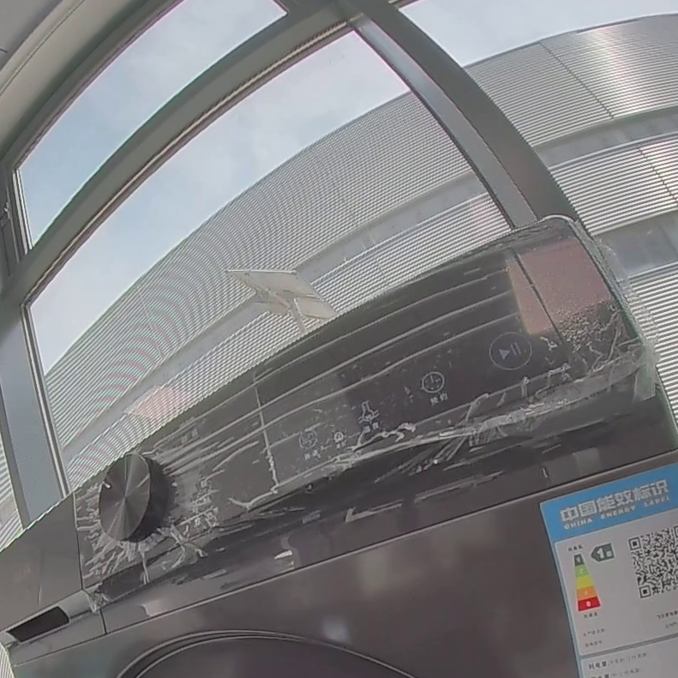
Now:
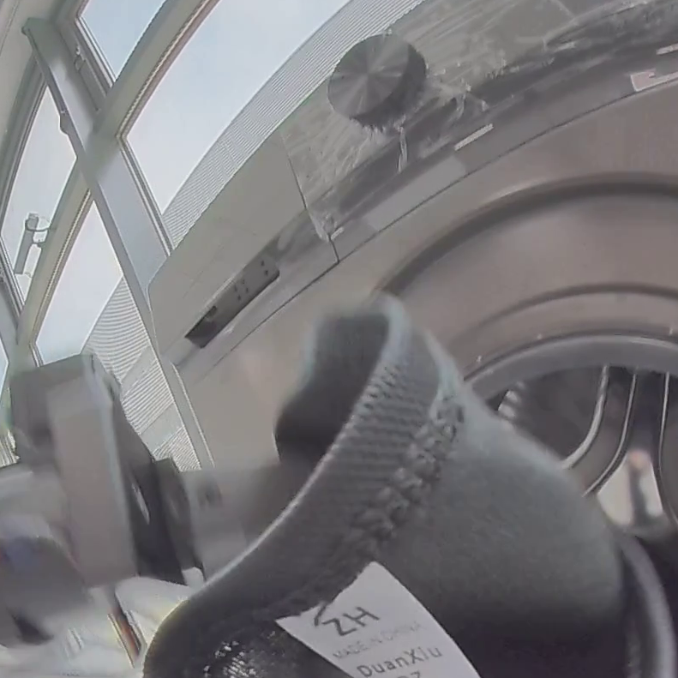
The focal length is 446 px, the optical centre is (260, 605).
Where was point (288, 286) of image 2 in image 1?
[72, 633]
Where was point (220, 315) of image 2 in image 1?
[32, 627]
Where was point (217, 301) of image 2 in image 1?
[28, 621]
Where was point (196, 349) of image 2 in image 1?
[17, 641]
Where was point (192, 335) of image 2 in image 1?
[13, 632]
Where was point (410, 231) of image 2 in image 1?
[148, 631]
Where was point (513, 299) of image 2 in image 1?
out of view
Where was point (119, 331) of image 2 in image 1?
out of view
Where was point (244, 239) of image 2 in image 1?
[44, 583]
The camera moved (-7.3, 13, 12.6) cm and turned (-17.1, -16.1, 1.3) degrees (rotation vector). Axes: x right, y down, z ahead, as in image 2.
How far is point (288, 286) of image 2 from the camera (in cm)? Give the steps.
In image 1: (72, 633)
Lens distortion: too large to triangulate
Depth ≈ 26.5 cm
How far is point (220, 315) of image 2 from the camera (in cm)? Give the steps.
In image 1: (32, 627)
Lens distortion: too large to triangulate
Depth ≈ 31.9 cm
